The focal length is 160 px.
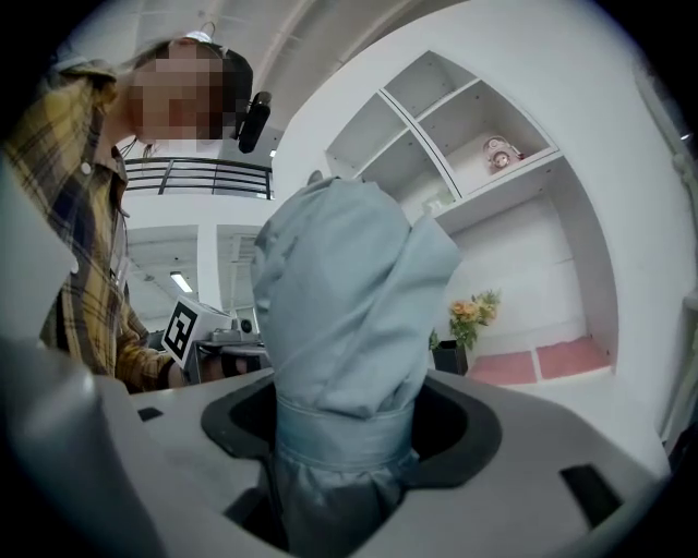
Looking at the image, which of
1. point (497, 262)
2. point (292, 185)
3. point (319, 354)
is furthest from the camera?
point (292, 185)

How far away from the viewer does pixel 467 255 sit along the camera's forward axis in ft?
1.755

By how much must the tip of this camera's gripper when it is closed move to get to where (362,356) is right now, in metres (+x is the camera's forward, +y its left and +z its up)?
(-0.043, -0.012, 0.023)

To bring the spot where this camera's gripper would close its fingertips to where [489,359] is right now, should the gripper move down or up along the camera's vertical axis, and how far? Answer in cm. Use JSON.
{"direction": "down", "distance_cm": 21.2}

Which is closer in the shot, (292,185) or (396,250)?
(396,250)

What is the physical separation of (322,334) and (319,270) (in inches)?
1.03

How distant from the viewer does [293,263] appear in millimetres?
71

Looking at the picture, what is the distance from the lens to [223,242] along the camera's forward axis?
1994 millimetres

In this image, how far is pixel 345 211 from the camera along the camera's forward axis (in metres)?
0.071

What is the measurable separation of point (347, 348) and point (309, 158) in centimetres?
173.9

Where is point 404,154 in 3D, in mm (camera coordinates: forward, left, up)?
(502, -201, 485)

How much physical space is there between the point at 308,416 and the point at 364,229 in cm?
8.9

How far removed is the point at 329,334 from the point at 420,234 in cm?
6.0

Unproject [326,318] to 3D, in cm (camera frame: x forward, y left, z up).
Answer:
(6.6, 1.0, -1.4)

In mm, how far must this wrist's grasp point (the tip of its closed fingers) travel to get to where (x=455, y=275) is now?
634

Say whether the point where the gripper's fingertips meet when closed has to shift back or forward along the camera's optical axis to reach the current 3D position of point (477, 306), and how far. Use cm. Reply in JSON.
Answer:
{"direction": "forward", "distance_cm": 26.4}

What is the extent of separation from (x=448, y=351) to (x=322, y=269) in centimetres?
54.5

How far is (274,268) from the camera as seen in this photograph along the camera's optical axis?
0.075 m

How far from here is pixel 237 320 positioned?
0.618ft

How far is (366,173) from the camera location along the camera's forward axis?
1.892 ft

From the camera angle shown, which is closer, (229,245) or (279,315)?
(279,315)

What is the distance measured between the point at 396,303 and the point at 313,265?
38mm

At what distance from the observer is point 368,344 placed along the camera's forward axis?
0.064 meters

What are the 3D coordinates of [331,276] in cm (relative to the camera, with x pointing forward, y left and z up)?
(6.7, 0.8, 0.3)

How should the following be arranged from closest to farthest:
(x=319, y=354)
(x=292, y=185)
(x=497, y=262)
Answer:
(x=319, y=354)
(x=497, y=262)
(x=292, y=185)

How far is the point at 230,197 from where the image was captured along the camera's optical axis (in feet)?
5.445

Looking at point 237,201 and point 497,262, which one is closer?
point 497,262
